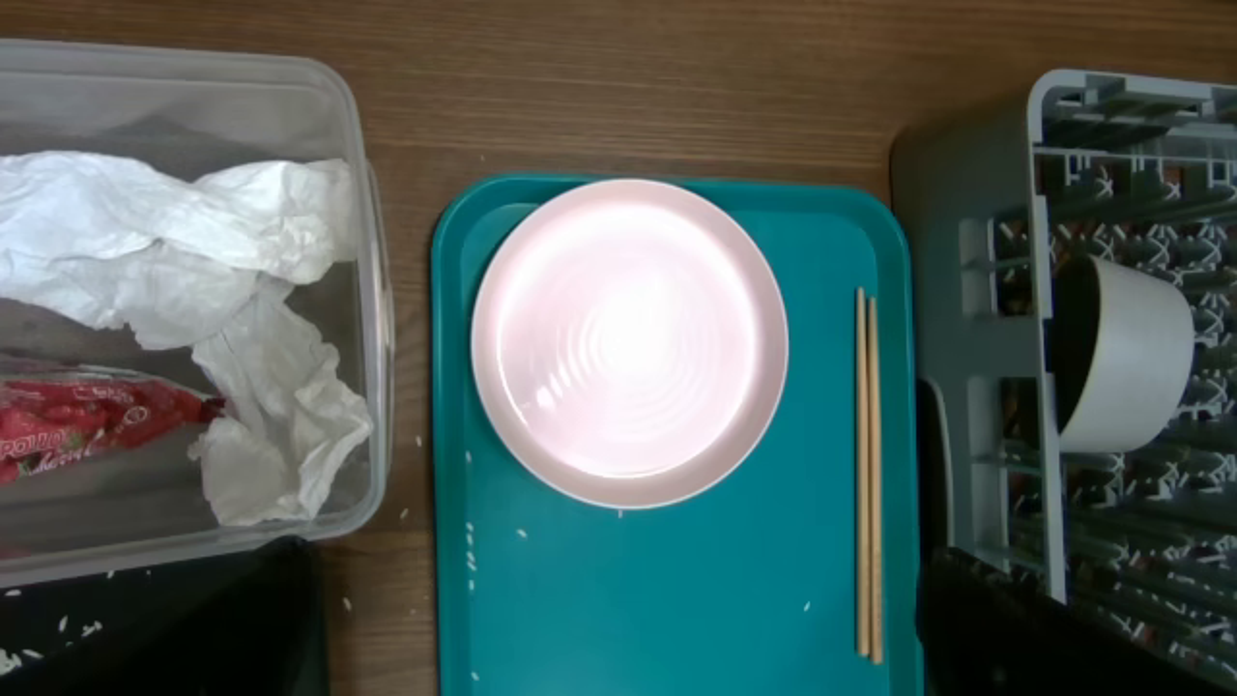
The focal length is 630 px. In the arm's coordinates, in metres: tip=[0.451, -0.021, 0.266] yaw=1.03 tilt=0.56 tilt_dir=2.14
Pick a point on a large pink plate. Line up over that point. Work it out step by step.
Large pink plate: pixel (632, 341)
Going straight down, the gripper lands at: (488, 428)
Gap right in the image ≈ 0.084 m
Gap up in the image ≈ 0.051 m
Image right, in the arm's axes = (cos(yaw), sin(yaw)) = (cos(1.03), sin(1.03)) = (0.515, 0.857)
Image up, in the arm's axes = (-sin(yaw), cos(yaw)) = (-0.857, 0.515)
Move = gap right × image right + gap up × image up = 0.084 × (0.515, 0.857) + 0.051 × (-0.857, 0.515) = (0.000, 0.098) m
Target = tip + move = (0.451, -0.021) + (0.000, 0.098) = (0.451, 0.077) m
Length of the move = √(0.000² + 0.098²) = 0.098 m
Lined up to begin with (within 0.02 m)? 0.098 ≥ 0.02, so no
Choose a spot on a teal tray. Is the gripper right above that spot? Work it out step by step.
Teal tray: pixel (685, 598)
Going straight down, the gripper lands at: (488, 428)
Gap right in the image ≈ 0.119 m
Gap up in the image ≈ -0.105 m
Image right, in the arm's axes = (cos(yaw), sin(yaw)) = (cos(1.03), sin(1.03)) = (0.515, 0.857)
Image up, in the arm's axes = (-sin(yaw), cos(yaw)) = (-0.857, 0.515)
Move = gap right × image right + gap up × image up = 0.119 × (0.515, 0.857) + (-0.105) × (-0.857, 0.515) = (0.151, 0.048) m
Target = tip + move = (0.451, -0.021) + (0.151, 0.048) = (0.602, 0.027) m
Length of the move = √(0.151² + 0.048²) = 0.158 m
Lined up (within 0.02 m)? 0.158 ≥ 0.02, so no
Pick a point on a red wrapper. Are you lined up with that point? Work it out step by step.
Red wrapper: pixel (84, 412)
Going straight down, the gripper lands at: (488, 428)
Gap right in the image ≈ -0.161 m
Gap up in the image ≈ 0.013 m
Image right, in the arm's axes = (cos(yaw), sin(yaw)) = (cos(1.03), sin(1.03)) = (0.515, 0.857)
Image up, in the arm's axes = (-sin(yaw), cos(yaw)) = (-0.857, 0.515)
Move = gap right × image right + gap up × image up = -0.161 × (0.515, 0.857) + 0.013 × (-0.857, 0.515) = (-0.094, -0.131) m
Target = tip + move = (0.451, -0.021) + (-0.094, -0.131) = (0.357, -0.152) m
Length of the move = √((-0.094)² + (-0.131)²) = 0.161 m
Lined up (within 0.02 m)? 0.161 ≥ 0.02, so no
